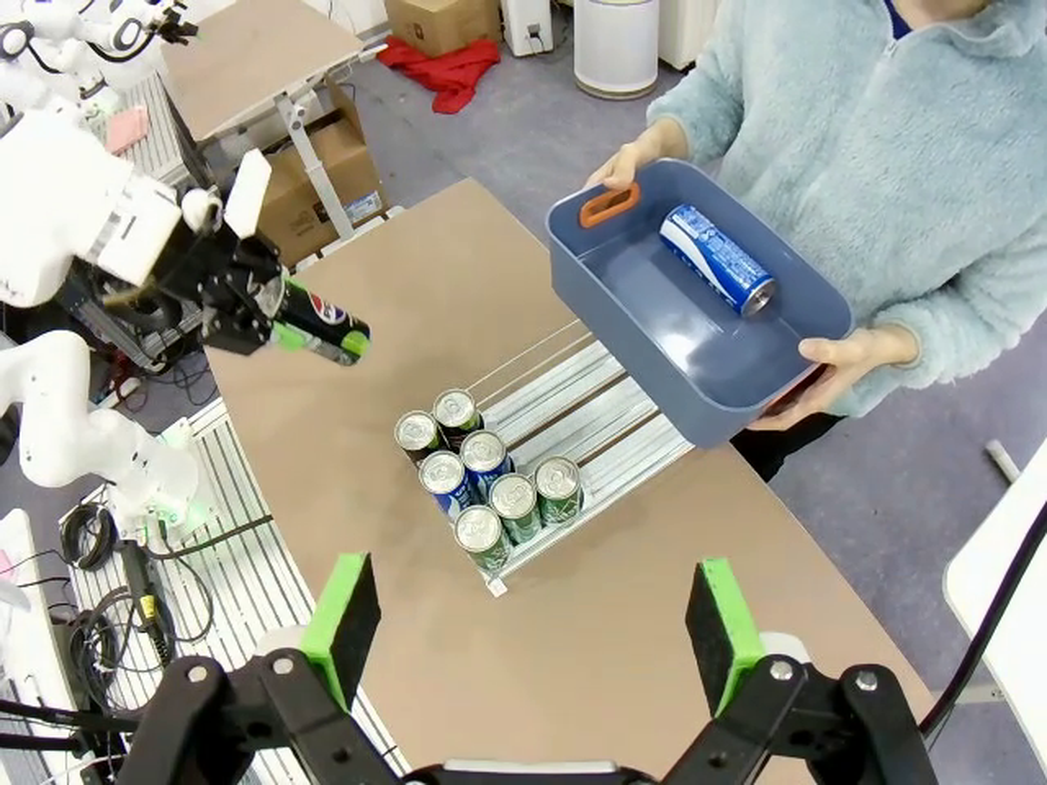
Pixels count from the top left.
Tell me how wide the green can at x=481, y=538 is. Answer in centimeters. roughly 4.6 centimeters
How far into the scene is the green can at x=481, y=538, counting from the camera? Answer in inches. roughly 24.5 inches
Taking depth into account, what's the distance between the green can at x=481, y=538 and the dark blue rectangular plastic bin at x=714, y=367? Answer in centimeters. roughly 30.6 centimeters
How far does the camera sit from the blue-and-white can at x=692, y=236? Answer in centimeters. roughly 60.2 centimeters
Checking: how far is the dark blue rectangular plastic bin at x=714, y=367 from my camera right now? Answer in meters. roughly 0.589 meters
